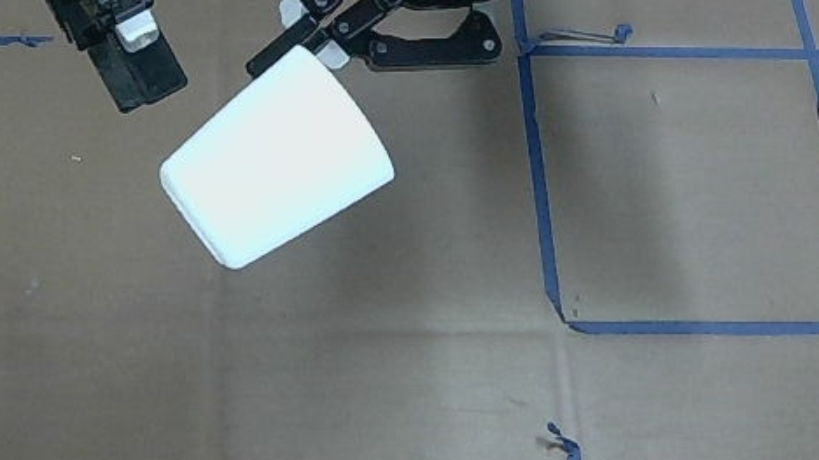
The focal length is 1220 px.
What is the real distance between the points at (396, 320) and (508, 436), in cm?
11.0
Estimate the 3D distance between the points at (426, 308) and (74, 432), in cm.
25.6
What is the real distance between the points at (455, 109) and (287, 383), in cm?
25.9
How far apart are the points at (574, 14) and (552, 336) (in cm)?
28.0
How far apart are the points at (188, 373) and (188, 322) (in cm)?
3.7
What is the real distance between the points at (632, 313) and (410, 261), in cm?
16.3
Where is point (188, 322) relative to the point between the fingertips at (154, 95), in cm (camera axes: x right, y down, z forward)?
-1.1, 14.8, 26.0
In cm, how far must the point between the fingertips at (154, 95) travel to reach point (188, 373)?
30.3
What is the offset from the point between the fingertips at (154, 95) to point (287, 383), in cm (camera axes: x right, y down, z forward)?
5.9, 18.8, 24.2
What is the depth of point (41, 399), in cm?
82.4
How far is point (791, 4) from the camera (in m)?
1.023
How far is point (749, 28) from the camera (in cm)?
100.2
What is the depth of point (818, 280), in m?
0.896
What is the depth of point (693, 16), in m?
1.008
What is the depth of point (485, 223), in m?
0.906
